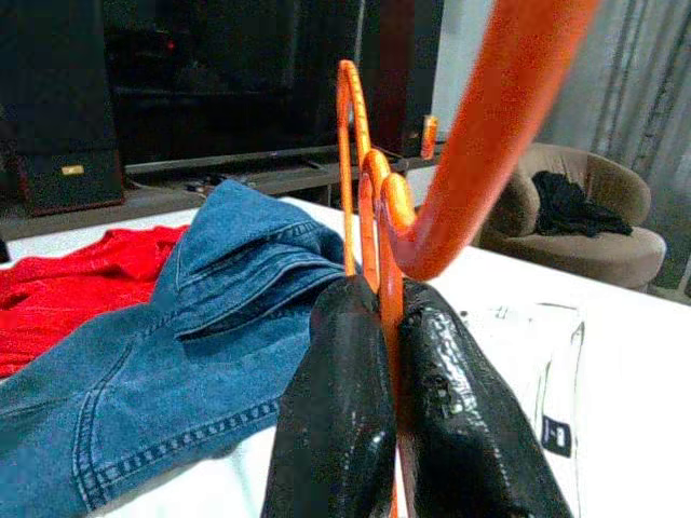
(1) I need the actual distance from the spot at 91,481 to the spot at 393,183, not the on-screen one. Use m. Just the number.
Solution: 0.269
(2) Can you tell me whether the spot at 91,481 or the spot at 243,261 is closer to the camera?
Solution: spot at 91,481
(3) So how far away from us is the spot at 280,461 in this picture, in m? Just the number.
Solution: 0.060
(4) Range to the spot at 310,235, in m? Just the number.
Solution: 0.358
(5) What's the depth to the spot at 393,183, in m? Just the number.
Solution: 0.074
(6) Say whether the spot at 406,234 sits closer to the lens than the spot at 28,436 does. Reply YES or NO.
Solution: YES
